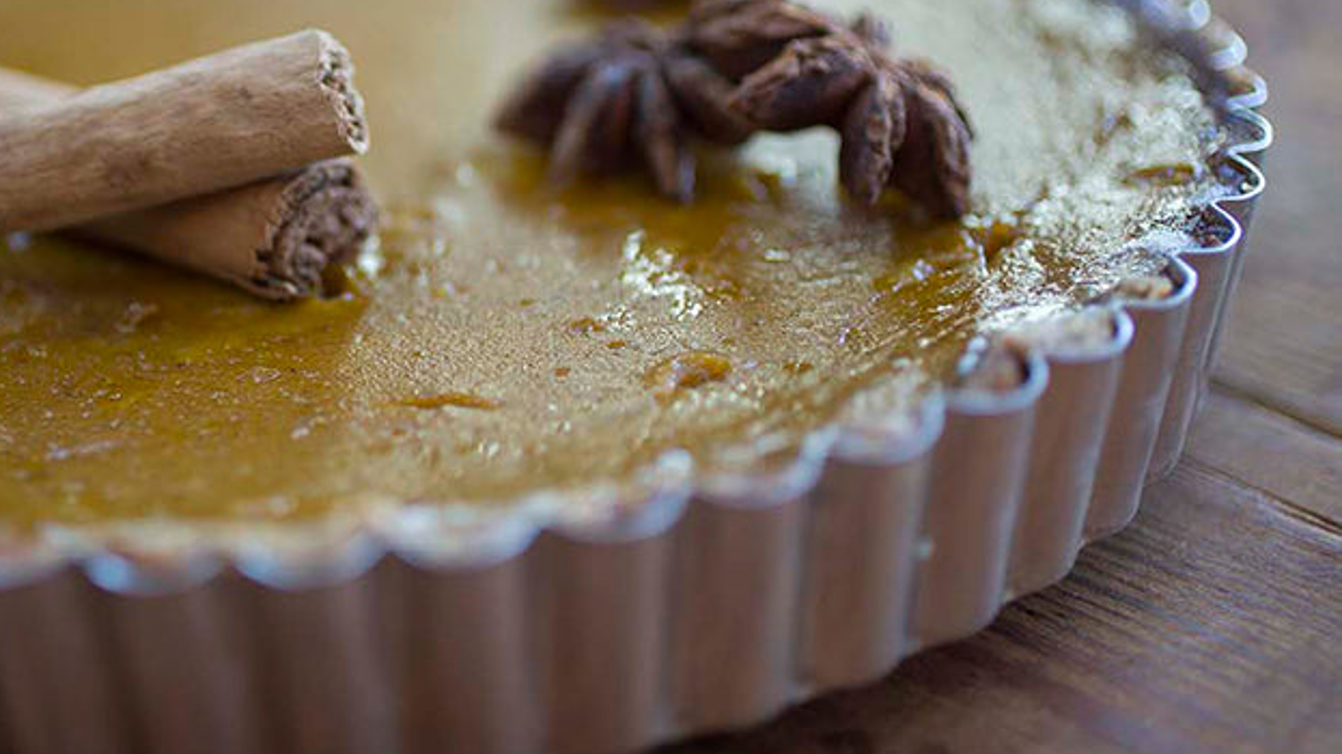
**Question:** Can you measure the spot at (1123, 123) to the star anise at (841, 93)?
(A) 16.6 cm
(B) 3.4 cm
(C) 1.6 cm
(D) 7.6 cm
**Answer:** B

**Question:** Can you measure the pie filling at (449, 268) to the rolled cinnamon stick at (11, 171)?
(A) 4.8 cm
(B) 2.4 cm
(C) 1.2 cm
**Answer:** A

**Question:** Can you measure the spot at (225, 289) to the spot at (985, 33)?
(A) 10.2 cm
(B) 15.4 cm
**Answer:** A

**Question:** Could you estimate how far the pie filling at (449, 268) is from the camera?
(A) 30.6 cm
(B) 14.4 cm
(C) 65.3 cm
**Answer:** A

**Question:** Depth-wise, the spot at (597, 546) or the star anise at (841, 93): which comes first?
(A) the spot at (597, 546)
(B) the star anise at (841, 93)
**Answer:** A

